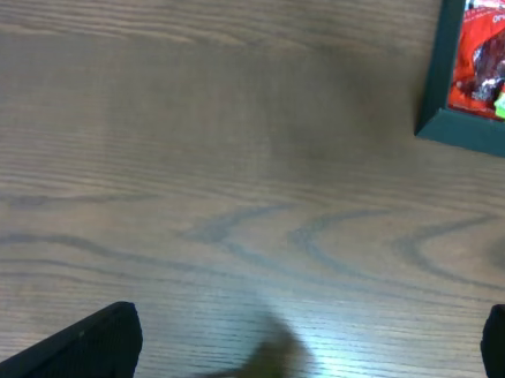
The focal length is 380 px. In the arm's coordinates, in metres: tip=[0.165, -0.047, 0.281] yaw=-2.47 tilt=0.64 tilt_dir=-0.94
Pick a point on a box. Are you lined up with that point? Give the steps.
Box: pixel (452, 127)
Where the gripper would land if it went straight down: (298, 278)
Error right in the image ~ 0.146 m
Error up in the image ~ 0.146 m
Image right, in the arm's axes = (cos(yaw), sin(yaw)) = (cos(-2.47), sin(-2.47)) = (-0.783, -0.622)
Image up, in the arm's axes = (-sin(yaw), cos(yaw)) = (0.622, -0.783)
Move = error right * image right + error up * image up = 0.146 * (-0.783, -0.622) + 0.146 * (0.622, -0.783) = (-0.024, -0.205) m
Target = tip + move = (0.165, -0.047) + (-0.024, -0.205) = (0.141, -0.252) m
Distance to move = sqrt((-0.024)**2 + (-0.205)**2) = 0.206 m
Lined up (within 0.02 m)? 0.206 >= 0.02, so no
